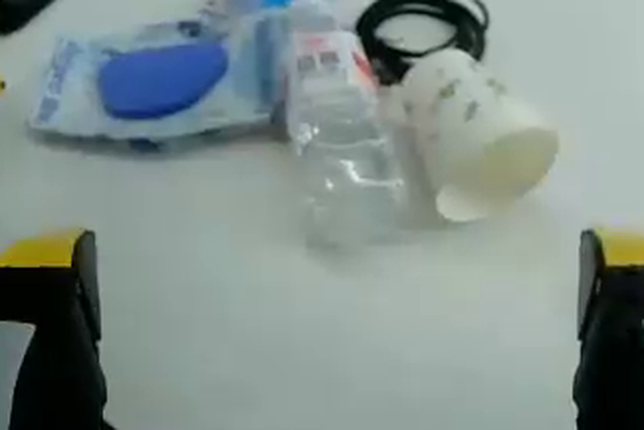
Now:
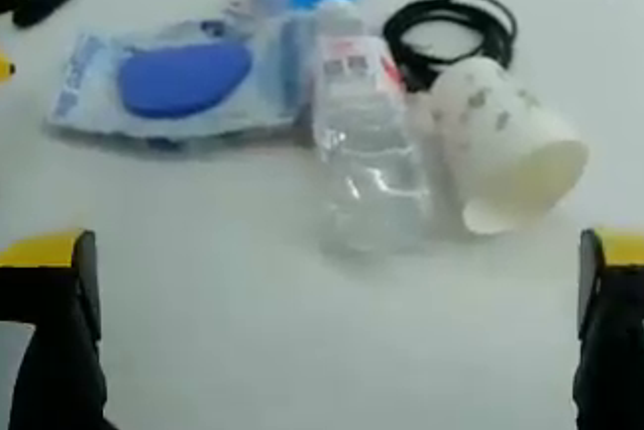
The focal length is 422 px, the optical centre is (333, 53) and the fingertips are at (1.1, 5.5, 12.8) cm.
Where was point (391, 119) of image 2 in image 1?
[363, 112]
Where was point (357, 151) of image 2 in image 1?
[331, 144]
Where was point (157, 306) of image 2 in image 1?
[145, 303]
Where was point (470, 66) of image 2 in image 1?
[441, 58]
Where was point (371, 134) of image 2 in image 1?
[344, 127]
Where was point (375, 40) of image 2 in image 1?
[347, 35]
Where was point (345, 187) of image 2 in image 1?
[320, 179]
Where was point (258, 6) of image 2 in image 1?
[233, 6]
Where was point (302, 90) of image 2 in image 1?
[277, 86]
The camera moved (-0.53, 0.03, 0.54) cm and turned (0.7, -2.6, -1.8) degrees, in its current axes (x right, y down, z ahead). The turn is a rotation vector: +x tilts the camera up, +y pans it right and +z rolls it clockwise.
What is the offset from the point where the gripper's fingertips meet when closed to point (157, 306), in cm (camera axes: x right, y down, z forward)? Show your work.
Same point in image 1: (145, 303)
Lens distortion: too large to triangulate
Estimated depth ≈ 17.5 cm
Right of the camera ≈ -9.1 cm
Down from the camera ≈ 13.0 cm
Offset = (right, down, depth) - fingertips = (-9.1, 13.0, 17.5) - (1.1, 5.5, 12.8) = (-10.2, 7.5, 4.7) cm
If I closed now, would that point be between the fingertips? no
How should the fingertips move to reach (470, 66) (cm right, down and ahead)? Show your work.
Same point in image 1: (441, 58)
Lens distortion: too large to triangulate
Estimated depth ≈ 22.8 cm
Right of the camera ≈ 7.7 cm
Down from the camera ≈ 0.7 cm
Offset = (right, down, depth) - fingertips = (7.7, 0.7, 22.8) - (1.1, 5.5, 12.8) = (6.6, -4.8, 10.0) cm
If I closed now, would that point be between the fingertips? no
